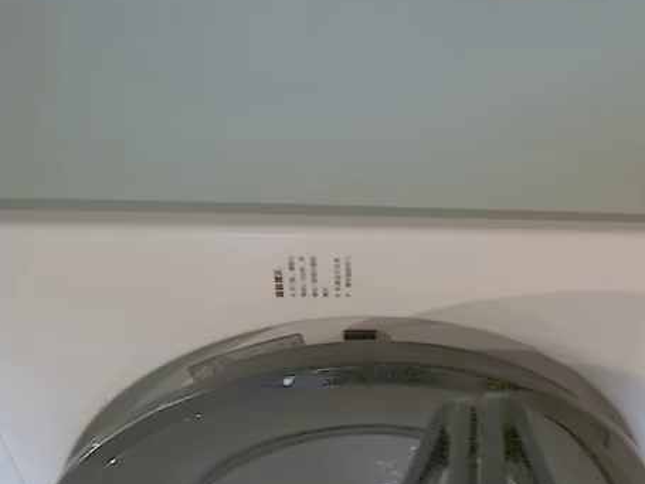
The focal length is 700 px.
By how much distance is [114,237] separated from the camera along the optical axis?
398 mm

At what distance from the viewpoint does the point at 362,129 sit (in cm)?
36.3

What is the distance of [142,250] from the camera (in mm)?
402

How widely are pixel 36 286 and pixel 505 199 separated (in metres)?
0.26

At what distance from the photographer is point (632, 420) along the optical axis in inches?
18.56

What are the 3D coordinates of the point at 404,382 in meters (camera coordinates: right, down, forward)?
(0.047, 0.082, 0.400)

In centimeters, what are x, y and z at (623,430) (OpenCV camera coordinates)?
(20.3, 12.8, 43.7)

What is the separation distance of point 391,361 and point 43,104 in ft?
0.69

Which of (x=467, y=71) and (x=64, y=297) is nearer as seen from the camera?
(x=467, y=71)

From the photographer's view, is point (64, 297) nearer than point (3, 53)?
No

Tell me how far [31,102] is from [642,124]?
0.30 m

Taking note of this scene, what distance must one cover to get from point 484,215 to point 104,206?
0.664 ft

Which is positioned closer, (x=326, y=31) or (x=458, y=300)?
(x=326, y=31)

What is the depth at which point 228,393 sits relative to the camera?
1.361ft

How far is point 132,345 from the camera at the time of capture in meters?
0.44

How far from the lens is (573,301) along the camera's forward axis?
414 millimetres

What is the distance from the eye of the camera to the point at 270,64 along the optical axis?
349 mm

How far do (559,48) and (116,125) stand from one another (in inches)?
8.52

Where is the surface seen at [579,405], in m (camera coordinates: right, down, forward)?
(0.161, 0.103, 0.413)

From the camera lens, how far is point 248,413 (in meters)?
0.43

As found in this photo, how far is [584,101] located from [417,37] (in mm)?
92
